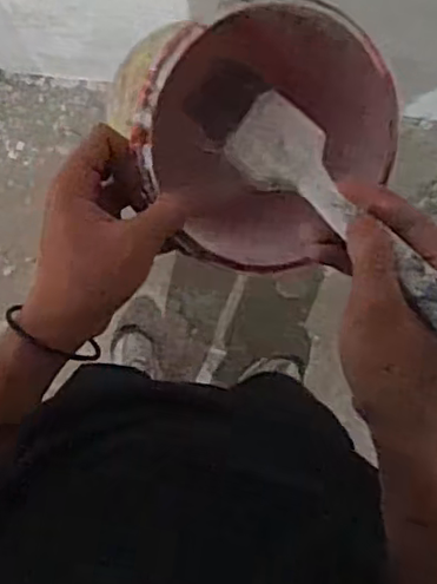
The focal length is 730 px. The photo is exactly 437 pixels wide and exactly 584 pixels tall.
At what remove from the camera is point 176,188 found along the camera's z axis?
3.353 feet

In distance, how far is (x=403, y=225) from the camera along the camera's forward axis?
396 mm

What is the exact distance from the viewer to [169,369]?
1585 mm

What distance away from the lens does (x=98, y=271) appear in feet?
1.376

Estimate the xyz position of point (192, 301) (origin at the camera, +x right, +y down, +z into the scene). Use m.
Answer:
(-0.059, 0.018, 1.569)

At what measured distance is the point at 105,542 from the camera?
58.3 cm

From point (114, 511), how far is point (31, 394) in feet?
0.593

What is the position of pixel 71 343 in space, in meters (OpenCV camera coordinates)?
(-0.091, 0.031, 0.442)

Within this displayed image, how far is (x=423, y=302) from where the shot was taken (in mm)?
371

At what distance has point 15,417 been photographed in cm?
44.9

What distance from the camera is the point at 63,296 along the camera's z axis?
16.58 inches

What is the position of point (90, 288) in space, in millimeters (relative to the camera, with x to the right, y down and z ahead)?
(-76, -2, 422)

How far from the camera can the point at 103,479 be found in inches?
23.17
